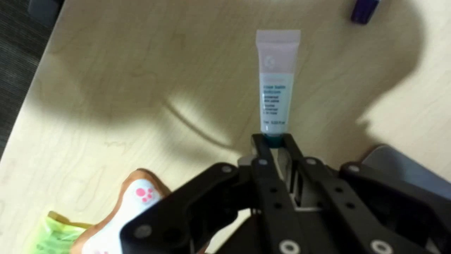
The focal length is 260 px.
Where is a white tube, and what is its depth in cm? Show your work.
Location: (276, 88)
Opposite edges: (278, 30), (278, 134)
Apparent size = 134 - 30 = 104 px
Actual size ≈ 6.0 cm
Distance = focal length * actual size / apparent size = 260 * 6.0 / 104 = 15.0 cm
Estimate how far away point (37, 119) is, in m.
0.257
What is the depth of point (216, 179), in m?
0.113
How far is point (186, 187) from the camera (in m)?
0.107
